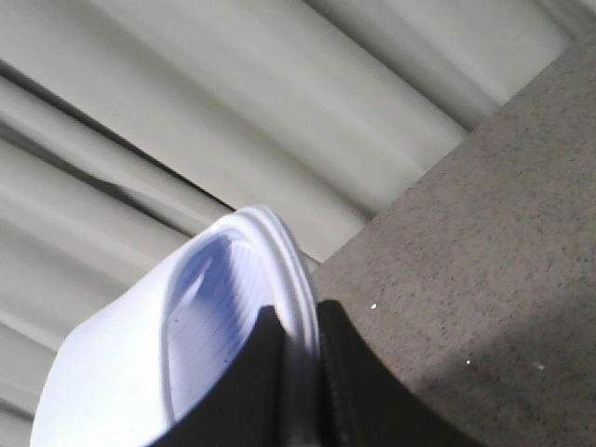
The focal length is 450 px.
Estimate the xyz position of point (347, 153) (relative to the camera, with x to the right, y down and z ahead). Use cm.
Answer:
(5.9, -7.7, 57.6)

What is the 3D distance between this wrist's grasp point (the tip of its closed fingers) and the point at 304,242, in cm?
50.8

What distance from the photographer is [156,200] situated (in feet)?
1.993

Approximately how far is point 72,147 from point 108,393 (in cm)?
48.8

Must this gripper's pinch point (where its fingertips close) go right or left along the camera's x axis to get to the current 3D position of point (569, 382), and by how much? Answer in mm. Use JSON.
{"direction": "right", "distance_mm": 167}

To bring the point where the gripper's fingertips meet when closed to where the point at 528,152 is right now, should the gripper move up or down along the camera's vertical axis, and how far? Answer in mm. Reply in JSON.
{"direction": "up", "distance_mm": 90}

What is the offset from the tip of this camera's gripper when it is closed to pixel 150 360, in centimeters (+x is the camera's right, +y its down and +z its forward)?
(-4.8, 1.4, 2.6)

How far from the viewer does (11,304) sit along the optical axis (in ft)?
2.250

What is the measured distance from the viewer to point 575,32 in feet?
1.573

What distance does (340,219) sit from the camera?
23.90 inches

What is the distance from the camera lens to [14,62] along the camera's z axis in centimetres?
50.3

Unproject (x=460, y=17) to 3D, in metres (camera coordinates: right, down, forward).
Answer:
(0.161, -0.199, 0.465)

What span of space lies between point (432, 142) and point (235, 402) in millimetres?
509

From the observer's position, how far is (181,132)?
21.14 inches

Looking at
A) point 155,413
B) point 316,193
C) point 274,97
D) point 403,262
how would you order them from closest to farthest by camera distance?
point 155,413 → point 403,262 → point 274,97 → point 316,193

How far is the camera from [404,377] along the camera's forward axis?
15.80 inches

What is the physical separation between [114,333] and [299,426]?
3.83 inches

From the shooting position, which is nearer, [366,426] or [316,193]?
[366,426]

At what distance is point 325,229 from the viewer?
0.613 m

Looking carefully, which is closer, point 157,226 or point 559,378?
point 559,378

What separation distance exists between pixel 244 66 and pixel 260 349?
1.574 ft

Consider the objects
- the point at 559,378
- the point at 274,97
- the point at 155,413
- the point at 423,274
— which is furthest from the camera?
the point at 274,97

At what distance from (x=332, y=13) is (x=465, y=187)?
9.10 inches

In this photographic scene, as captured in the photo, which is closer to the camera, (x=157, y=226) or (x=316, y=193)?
(x=316, y=193)

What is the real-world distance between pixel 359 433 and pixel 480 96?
0.526 meters

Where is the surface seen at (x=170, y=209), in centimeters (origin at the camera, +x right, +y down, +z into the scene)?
(-17.6, -0.5, 61.6)

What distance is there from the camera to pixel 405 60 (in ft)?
1.674
